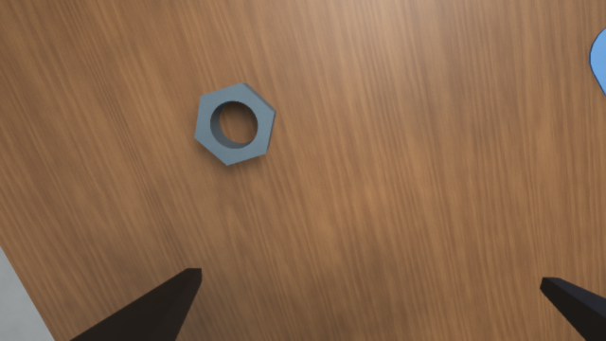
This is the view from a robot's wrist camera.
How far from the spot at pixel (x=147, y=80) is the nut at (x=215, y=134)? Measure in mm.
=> ~43 mm
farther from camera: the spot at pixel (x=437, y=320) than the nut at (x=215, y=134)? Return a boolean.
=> true
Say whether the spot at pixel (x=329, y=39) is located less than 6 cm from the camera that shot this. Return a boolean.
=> false
